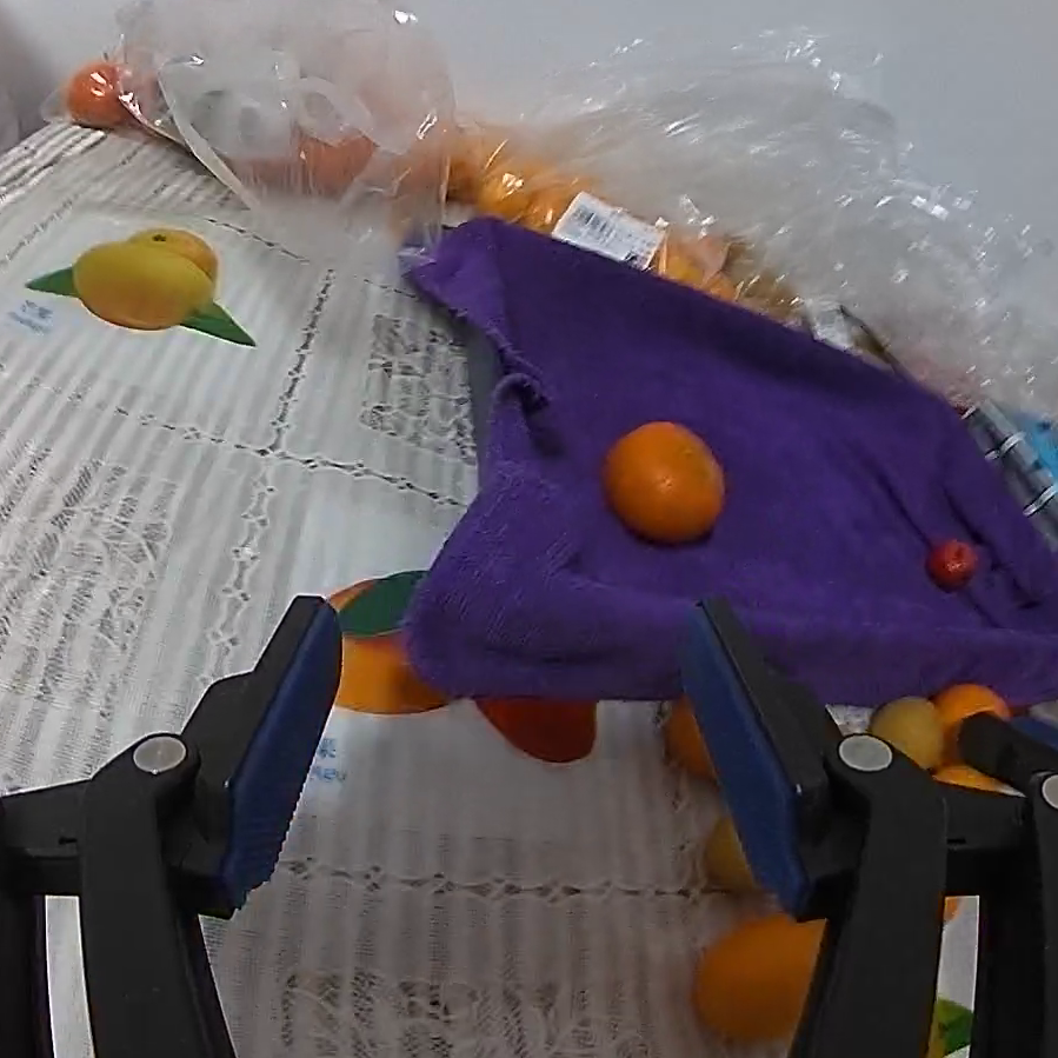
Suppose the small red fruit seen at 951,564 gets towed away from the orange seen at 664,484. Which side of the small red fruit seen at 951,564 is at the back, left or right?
Left.
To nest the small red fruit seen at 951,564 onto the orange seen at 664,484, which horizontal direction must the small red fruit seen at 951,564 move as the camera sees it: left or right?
Left.
